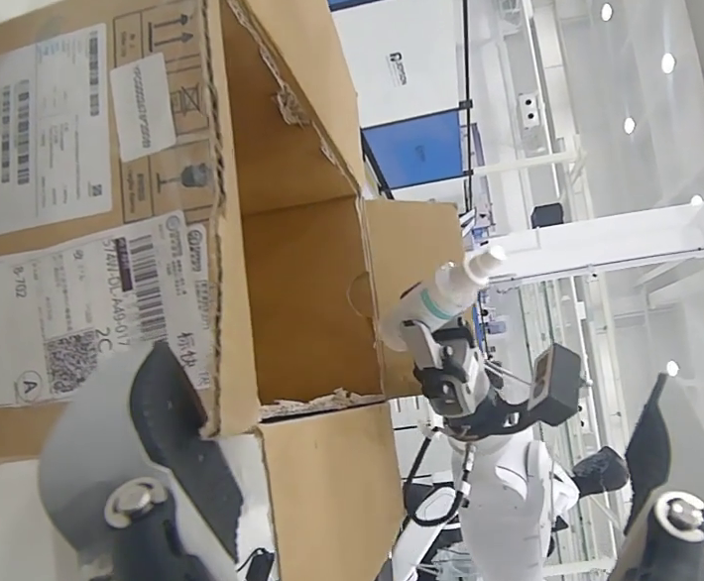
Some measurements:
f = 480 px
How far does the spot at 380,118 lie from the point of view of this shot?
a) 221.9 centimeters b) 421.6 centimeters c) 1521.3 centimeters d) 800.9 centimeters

b

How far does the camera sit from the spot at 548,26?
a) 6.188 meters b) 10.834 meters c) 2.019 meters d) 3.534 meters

a

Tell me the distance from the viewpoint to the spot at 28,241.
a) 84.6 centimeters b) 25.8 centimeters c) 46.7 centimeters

b

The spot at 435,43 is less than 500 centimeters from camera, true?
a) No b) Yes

b

